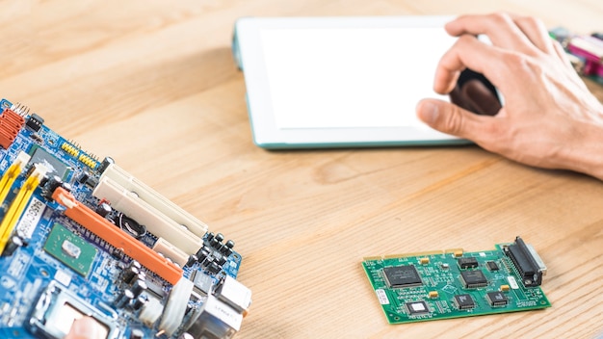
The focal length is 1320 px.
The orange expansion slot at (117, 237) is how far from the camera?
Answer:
31.3 inches
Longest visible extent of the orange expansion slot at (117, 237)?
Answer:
3.6 inches
